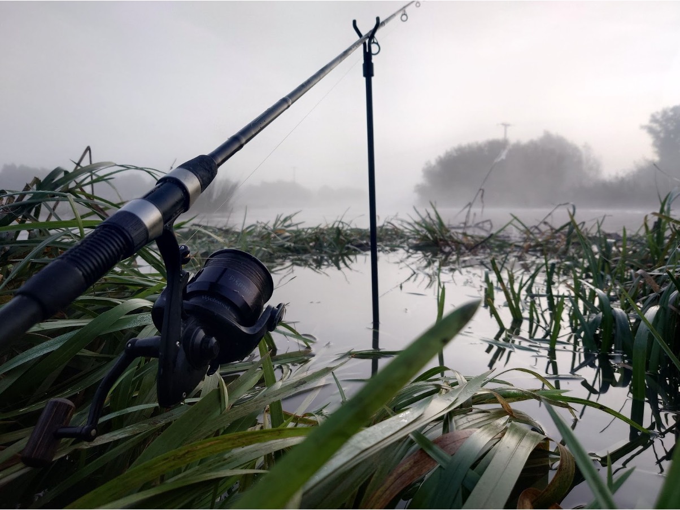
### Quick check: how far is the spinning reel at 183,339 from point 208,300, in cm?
3.2

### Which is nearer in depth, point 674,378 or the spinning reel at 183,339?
spinning reel at 183,339

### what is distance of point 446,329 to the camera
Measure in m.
0.176

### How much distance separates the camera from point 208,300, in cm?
34.6

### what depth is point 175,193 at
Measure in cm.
30.1

